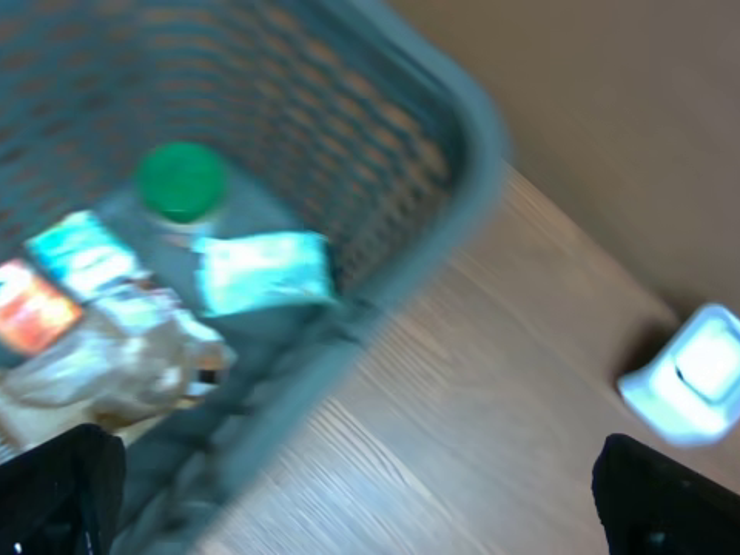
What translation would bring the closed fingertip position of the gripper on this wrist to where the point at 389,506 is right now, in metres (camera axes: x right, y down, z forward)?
(0.022, 0.187, 0.386)

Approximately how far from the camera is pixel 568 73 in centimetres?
54.3

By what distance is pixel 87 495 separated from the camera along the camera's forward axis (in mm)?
86

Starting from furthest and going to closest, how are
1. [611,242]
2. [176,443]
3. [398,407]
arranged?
[611,242]
[398,407]
[176,443]

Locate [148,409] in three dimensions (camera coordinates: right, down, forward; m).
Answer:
(-0.179, 0.107, 0.399)

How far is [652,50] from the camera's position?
1.557ft

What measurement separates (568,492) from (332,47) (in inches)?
19.33

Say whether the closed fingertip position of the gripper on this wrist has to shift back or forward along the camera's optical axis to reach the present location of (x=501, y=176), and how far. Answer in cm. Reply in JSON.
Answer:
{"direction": "forward", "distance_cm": 18.7}

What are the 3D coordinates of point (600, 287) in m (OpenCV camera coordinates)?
(0.288, 0.013, 0.634)

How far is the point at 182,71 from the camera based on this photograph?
1.339 feet

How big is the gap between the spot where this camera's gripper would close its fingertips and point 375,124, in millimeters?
294

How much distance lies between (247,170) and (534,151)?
36.2cm

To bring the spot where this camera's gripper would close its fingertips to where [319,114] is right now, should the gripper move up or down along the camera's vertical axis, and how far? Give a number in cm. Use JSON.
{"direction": "up", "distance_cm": 15.8}

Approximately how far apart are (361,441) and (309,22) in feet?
1.220

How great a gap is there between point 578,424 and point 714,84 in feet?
1.195

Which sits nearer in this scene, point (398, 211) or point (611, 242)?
point (398, 211)

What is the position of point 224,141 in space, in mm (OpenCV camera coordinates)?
(-144, -135, 490)

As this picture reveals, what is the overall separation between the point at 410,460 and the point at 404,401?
2.27 inches

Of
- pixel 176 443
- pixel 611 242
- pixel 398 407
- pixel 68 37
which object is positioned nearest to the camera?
pixel 68 37

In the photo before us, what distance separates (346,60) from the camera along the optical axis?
0.330 m

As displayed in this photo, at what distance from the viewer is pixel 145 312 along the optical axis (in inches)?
16.52

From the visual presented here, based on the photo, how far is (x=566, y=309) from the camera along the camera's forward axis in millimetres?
610

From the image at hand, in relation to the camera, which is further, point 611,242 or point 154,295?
point 611,242

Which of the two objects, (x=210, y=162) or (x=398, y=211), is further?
(x=210, y=162)

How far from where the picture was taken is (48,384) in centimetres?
36.2

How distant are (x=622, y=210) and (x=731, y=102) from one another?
0.171 metres

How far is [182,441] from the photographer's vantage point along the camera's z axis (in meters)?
0.424
